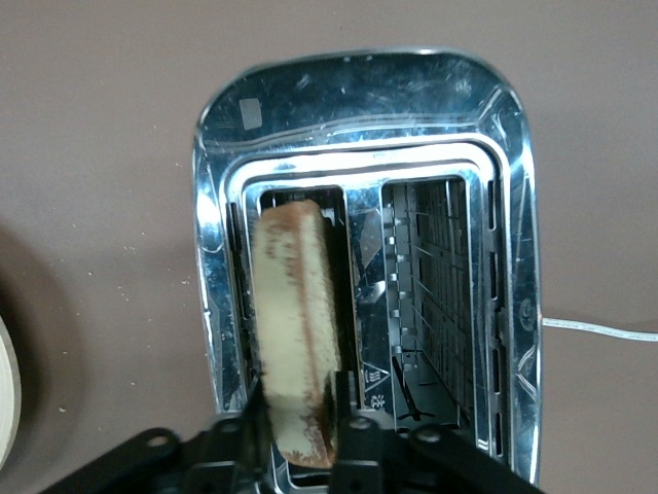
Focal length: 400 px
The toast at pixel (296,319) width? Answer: ~3.1 centimetres
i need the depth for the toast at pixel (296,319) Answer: ~14.9 centimetres
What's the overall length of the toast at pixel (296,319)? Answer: ~10.0 centimetres
